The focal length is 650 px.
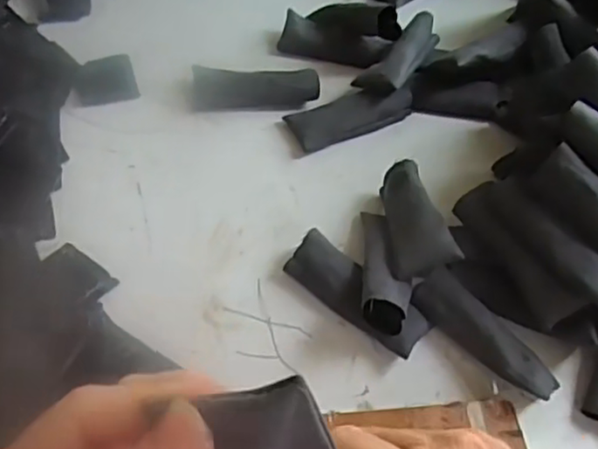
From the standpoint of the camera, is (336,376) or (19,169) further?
(19,169)

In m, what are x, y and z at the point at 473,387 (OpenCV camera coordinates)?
(0.113, 0.106, 0.422)

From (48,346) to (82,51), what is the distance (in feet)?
0.983

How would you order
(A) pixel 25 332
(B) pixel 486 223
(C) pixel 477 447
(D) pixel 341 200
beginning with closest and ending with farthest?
(C) pixel 477 447 < (A) pixel 25 332 < (B) pixel 486 223 < (D) pixel 341 200

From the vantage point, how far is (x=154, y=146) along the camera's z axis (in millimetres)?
530

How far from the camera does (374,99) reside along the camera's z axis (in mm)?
543

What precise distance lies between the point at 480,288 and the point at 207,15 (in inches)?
14.64

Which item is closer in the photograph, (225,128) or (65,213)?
(65,213)

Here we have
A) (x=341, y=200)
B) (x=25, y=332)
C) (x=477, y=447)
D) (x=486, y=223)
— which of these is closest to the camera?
(x=477, y=447)

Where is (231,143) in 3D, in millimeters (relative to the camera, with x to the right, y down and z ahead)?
(-56, -67, 536)

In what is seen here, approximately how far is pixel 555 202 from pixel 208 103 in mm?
294

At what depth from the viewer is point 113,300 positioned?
435 millimetres

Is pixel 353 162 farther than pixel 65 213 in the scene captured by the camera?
Yes

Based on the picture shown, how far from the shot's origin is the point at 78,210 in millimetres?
479

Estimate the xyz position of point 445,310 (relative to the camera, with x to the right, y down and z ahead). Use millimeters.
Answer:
(97, 57, 431)

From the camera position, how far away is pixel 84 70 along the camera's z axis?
570 millimetres

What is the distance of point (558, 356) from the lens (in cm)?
43.5

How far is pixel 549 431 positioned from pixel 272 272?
0.208 metres

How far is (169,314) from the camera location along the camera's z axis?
0.434 metres

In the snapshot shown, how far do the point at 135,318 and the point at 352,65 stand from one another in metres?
0.325

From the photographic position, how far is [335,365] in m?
0.426

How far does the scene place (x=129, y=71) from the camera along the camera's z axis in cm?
57.9

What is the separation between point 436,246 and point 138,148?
10.01 inches
